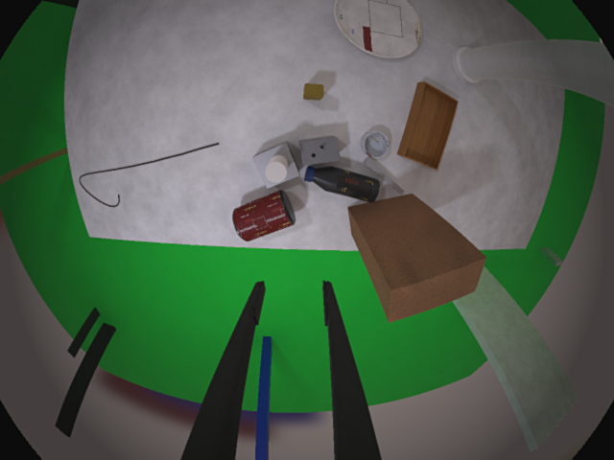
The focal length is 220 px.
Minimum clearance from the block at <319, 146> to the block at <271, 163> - 0.5in
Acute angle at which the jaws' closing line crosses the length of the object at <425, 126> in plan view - 75°
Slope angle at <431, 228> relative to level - 90°
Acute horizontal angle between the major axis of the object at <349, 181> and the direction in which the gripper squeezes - 16°
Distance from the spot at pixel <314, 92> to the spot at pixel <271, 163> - 5.5in
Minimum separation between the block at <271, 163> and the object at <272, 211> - 0.5in
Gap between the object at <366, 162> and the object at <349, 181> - 0.4in
